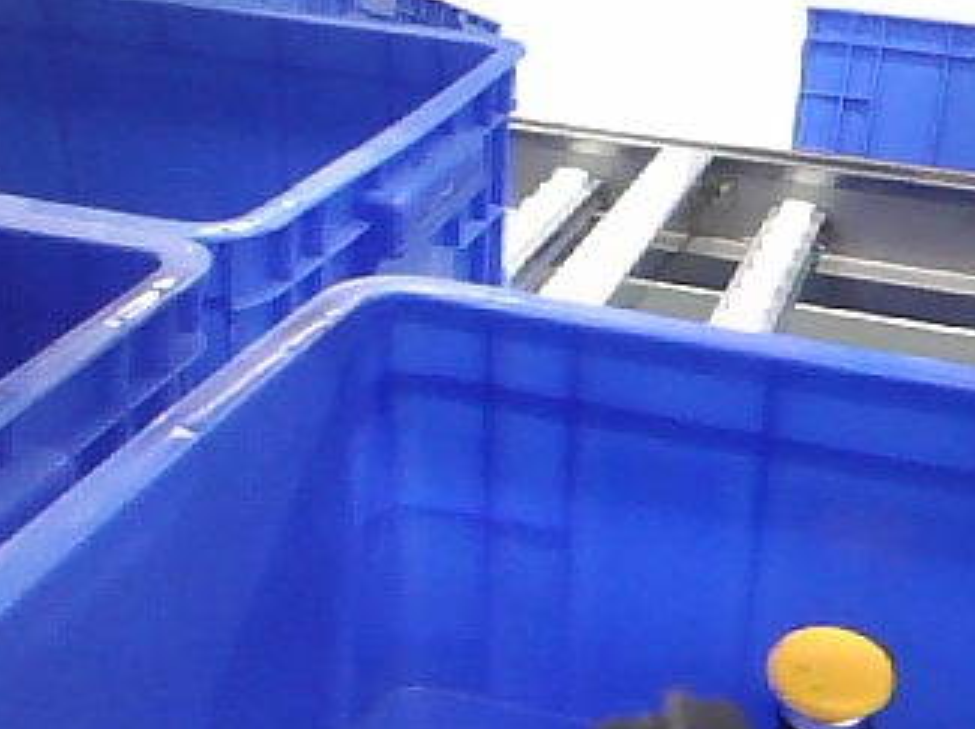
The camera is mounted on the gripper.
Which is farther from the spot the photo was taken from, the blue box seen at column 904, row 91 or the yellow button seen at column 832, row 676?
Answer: The blue box
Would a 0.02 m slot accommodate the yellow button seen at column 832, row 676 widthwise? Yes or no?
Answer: No
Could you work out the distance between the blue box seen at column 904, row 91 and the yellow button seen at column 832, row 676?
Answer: About 0.80 m
